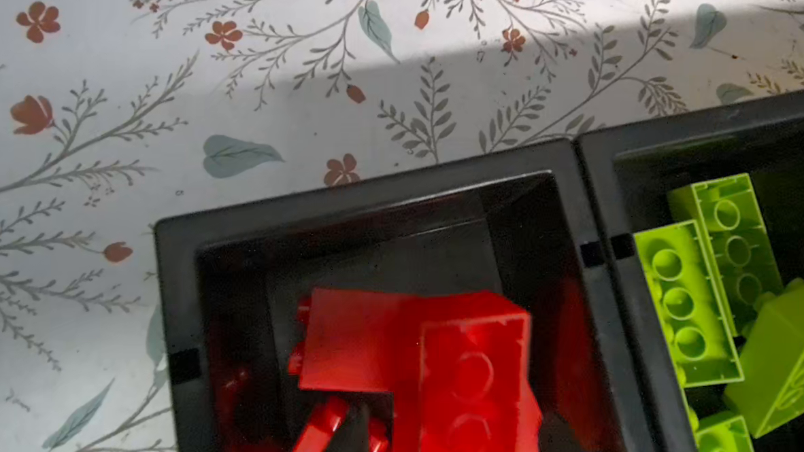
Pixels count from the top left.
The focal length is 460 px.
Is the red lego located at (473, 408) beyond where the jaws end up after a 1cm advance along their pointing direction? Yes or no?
yes
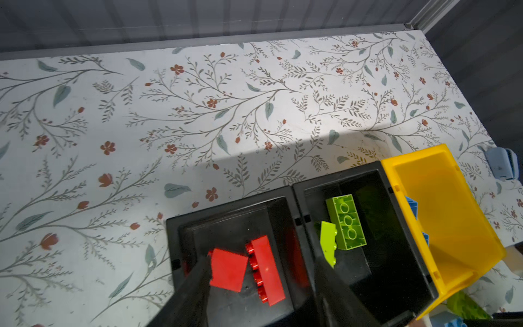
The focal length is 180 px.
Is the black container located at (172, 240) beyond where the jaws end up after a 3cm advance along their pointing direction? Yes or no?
yes
